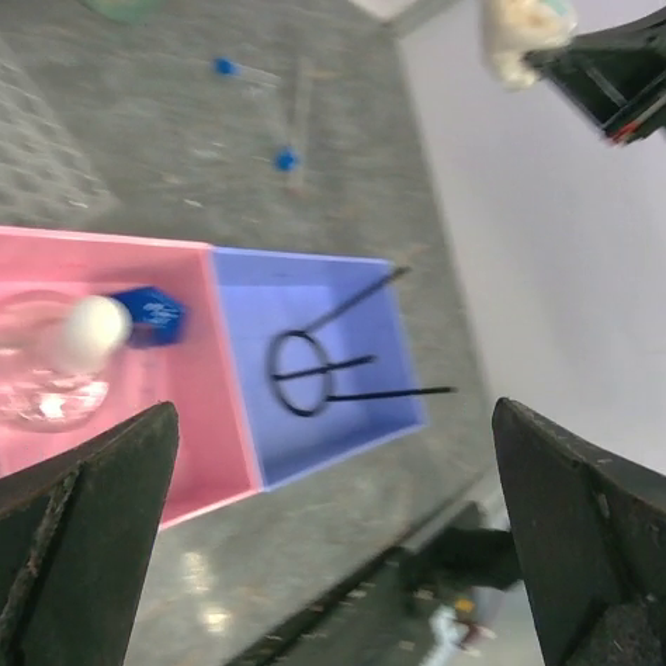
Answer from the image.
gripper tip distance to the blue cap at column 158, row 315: 239 mm
